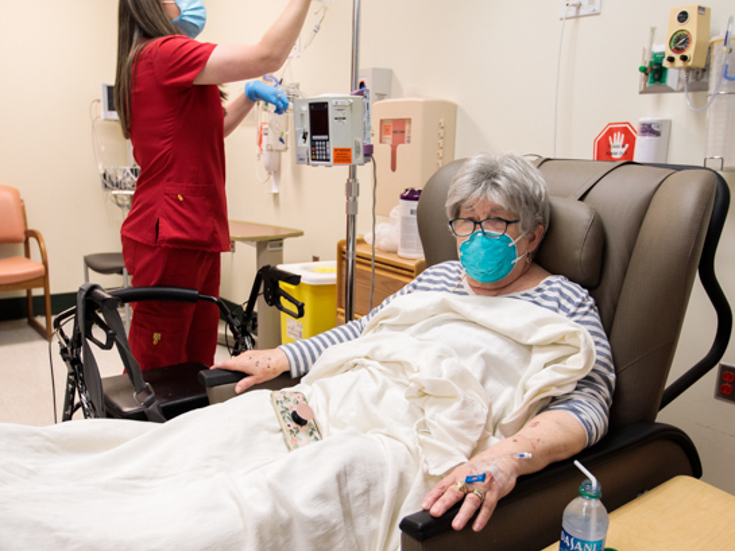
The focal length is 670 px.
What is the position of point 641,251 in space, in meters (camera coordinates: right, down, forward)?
(0.55, -0.05, 1.38)

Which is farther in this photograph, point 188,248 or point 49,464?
point 188,248

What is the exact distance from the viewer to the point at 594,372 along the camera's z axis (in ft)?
4.39

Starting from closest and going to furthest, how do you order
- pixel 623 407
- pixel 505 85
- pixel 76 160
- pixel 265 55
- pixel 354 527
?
pixel 354 527, pixel 623 407, pixel 265 55, pixel 505 85, pixel 76 160

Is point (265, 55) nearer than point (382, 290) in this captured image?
Yes

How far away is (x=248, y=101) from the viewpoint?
2302mm

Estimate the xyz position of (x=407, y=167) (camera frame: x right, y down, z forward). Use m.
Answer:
(0.16, -0.43, 2.71)

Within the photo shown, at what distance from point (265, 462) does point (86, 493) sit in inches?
12.2

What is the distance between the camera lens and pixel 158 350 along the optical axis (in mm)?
1994

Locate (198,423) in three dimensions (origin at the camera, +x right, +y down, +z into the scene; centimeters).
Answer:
(-33, 29, 126)

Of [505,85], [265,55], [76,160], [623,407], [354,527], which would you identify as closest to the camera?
[354,527]

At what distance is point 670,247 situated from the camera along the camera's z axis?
132cm

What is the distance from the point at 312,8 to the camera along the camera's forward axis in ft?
10.9

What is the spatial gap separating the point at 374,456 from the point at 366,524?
12 cm

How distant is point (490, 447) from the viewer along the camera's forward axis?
117 cm

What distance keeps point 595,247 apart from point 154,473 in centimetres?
99

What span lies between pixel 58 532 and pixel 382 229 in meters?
1.97

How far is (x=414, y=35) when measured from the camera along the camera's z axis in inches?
112

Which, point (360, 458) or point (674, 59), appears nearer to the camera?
point (360, 458)

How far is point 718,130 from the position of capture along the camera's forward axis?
1.87m

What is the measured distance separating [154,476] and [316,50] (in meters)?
2.76

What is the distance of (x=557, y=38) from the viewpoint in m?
2.32

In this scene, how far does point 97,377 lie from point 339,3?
93.1 inches
